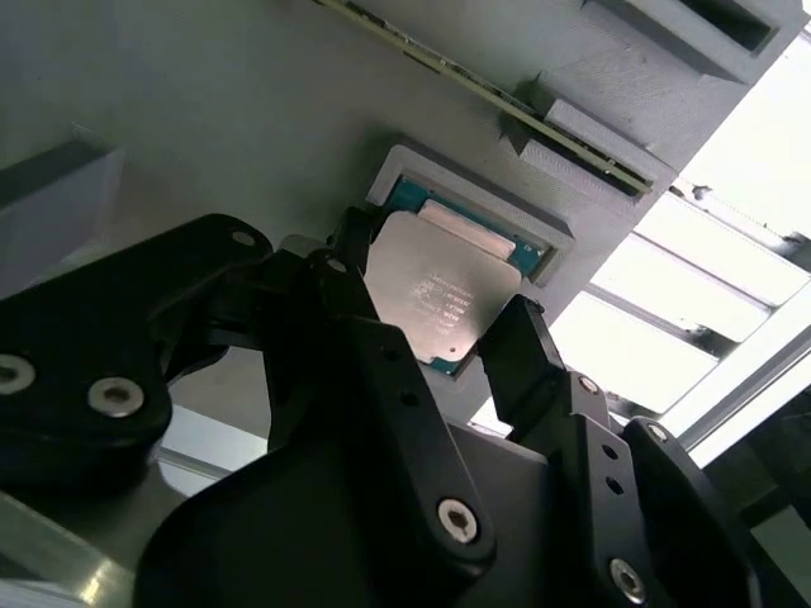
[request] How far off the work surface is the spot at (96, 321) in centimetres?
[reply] It's 8.6 cm up.
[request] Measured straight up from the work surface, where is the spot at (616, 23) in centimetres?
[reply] Its height is 0.0 cm.
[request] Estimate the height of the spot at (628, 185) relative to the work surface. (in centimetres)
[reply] Its height is 2.3 cm.
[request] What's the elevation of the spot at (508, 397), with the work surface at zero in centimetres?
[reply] Its height is 4.2 cm.
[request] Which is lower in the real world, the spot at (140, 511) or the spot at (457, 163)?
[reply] It's the spot at (457, 163).
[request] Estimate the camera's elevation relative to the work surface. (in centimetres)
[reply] It's 14.0 cm up.
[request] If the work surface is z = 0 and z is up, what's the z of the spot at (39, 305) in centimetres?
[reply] Its height is 8.6 cm.
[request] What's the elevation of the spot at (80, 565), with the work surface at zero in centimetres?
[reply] It's 11.2 cm up.
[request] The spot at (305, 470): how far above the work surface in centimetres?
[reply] It's 9.5 cm up.
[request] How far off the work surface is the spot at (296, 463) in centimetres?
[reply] Its height is 9.4 cm.
